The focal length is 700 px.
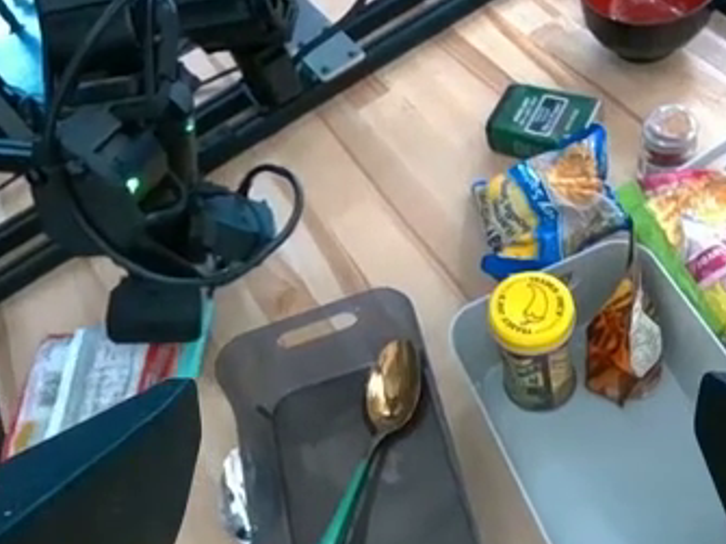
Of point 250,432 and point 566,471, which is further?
point 250,432

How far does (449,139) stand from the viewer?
631 mm

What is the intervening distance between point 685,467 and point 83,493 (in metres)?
0.43

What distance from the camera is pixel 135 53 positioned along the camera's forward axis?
424 mm

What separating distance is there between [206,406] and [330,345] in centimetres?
12.1

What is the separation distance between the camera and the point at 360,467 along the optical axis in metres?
0.47

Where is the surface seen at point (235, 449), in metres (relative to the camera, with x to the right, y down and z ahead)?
(-0.093, 0.131, 0.520)

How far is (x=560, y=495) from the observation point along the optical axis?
439 millimetres

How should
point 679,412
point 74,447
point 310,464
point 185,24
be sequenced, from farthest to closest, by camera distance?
point 185,24, point 310,464, point 679,412, point 74,447

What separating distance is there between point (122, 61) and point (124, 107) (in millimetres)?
26

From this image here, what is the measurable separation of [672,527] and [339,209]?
0.36 m

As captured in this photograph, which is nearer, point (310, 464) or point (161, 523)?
point (161, 523)

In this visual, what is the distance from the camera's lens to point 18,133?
1.65 metres

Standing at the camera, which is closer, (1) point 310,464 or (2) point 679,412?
(2) point 679,412

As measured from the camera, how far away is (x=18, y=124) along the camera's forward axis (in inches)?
64.40

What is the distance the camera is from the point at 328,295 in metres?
0.57

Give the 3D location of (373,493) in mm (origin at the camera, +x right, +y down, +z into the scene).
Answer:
(8, 149, 472)

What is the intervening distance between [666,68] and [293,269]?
36.9 cm

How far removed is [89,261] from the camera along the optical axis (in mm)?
669

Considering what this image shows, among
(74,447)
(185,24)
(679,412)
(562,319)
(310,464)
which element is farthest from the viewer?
(185,24)

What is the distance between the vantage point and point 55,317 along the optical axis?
64.2 centimetres

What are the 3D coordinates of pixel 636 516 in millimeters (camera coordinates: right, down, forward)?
(168, 150, 420)
